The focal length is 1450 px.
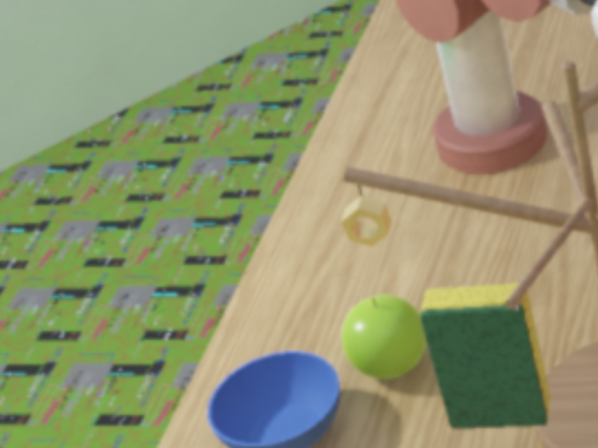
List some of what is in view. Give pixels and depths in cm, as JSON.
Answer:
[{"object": "bowl", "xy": [274, 404], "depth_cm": 128.5}, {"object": "sponge", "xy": [486, 358], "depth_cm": 99.8}]

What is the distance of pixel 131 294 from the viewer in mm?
2948

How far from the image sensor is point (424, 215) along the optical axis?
1.471 meters

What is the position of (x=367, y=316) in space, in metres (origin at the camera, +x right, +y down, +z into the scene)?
(0.059, 0.080, 1.252)

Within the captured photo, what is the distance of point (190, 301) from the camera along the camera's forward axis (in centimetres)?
287.8

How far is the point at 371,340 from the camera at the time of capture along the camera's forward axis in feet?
4.075

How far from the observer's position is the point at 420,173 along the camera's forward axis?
5.037 feet

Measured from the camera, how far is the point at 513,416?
1.026m

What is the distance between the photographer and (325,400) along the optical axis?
1.261m

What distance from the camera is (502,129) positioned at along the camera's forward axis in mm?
1496
